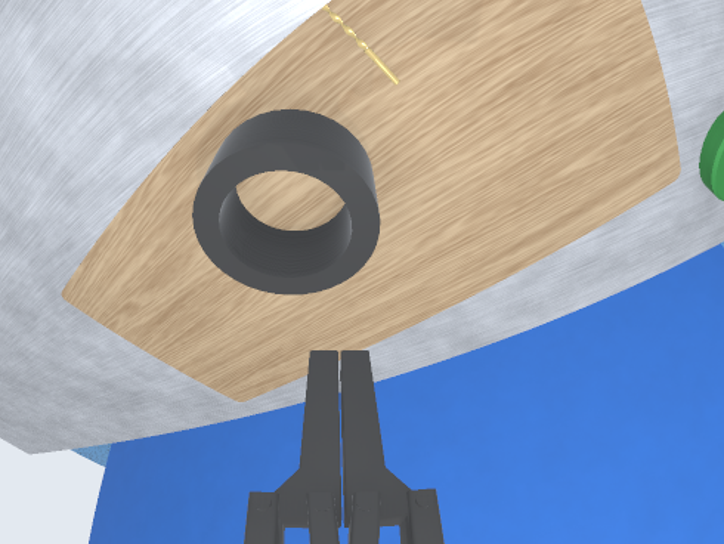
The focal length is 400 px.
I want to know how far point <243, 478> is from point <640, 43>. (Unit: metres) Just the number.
0.900
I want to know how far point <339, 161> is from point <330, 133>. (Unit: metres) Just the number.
0.026
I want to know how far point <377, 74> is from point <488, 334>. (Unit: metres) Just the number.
0.272
